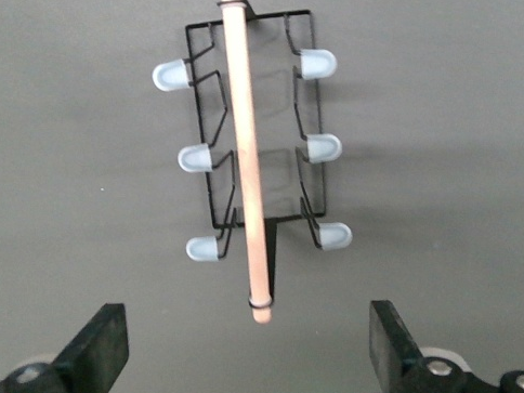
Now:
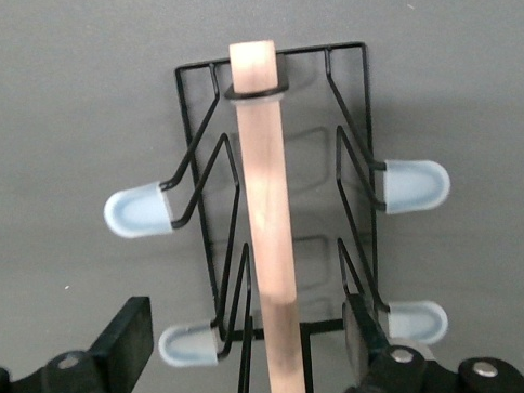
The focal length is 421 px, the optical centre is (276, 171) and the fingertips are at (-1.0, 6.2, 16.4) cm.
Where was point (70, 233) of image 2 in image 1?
[107, 147]
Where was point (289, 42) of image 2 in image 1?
[260, 10]
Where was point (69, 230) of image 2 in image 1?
[107, 144]
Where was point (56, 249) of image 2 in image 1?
[96, 159]
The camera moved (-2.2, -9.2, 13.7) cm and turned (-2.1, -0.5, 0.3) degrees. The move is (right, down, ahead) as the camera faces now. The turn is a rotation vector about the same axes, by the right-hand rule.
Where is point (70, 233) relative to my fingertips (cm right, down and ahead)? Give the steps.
Same point in image 1: (107, 147)
Lens distortion: small
Without the rotation = (107, 147) rotated by (2.1, 0.5, -0.3) degrees = (111, 132)
Shift in y = 132 - 233 = -101 px
Pixels from centre = 132 - 171 = -39 px
Depth = (focal length · move down - pixels from centre · move ahead) / shift = (421 · (-9.2) - (-39) · 13.7) / (-101) = (-3873.2 - (-534.3)) / (-101) = -3338.9 / (-101) = 33.1 cm
Right of the camera = (x - centre x) · depth / focal length = (70 - 276) · 33.1 / 421 = -16.2 cm
Down from the camera = (y - centre y) · depth / focal length = (233 - 171) · 33.1 / 421 = 4.9 cm
Offset = (right, down, depth) - fingertips = (-16.2, 4.9, 33.1) - (-1.0, 6.2, 16.4) = (-15.2, -1.3, 16.7) cm
If I closed now, would that point be between the fingertips? no
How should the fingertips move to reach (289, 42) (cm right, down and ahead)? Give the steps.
Same point in image 1: (260, 10)
Lens distortion: small
Without the rotation = (260, 10) rotated by (2.1, 0.5, -0.3) degrees = (263, -8)
Shift in y = -8 - 42 = -50 px
Pixels from centre = -8 - 171 = -179 px
Depth = (focal length · move down - pixels from centre · move ahead) / shift = (421 · (-9.2) - (-179) · 13.7) / (-50) = (-3873.2 - (-2452.3)) / (-50) = -1420.9 / (-50) = 28.4 cm
Right of the camera = (x - centre x) · depth / focal length = (289 - 276) · 28.4 / 421 = 0.9 cm
Down from the camera = (y - centre y) · depth / focal length = (42 - 171) · 28.4 / 421 = -8.7 cm
Offset = (right, down, depth) - fingertips = (0.9, -8.7, 28.4) - (-1.0, 6.2, 16.4) = (1.9, -14.9, 12.0) cm
If I closed now, would that point be between the fingertips? no
